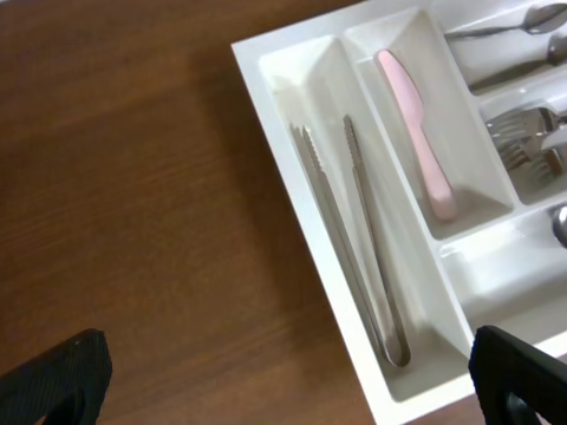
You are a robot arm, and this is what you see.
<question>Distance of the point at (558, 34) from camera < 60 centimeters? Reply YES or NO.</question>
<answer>YES</answer>
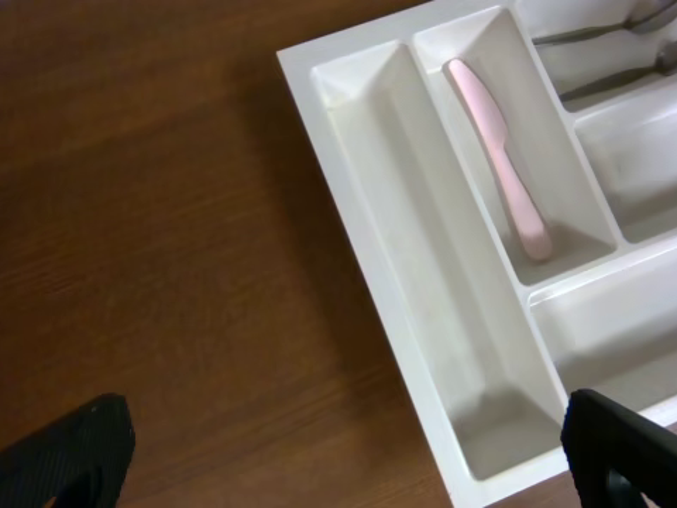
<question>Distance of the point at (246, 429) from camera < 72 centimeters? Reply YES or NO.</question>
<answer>YES</answer>
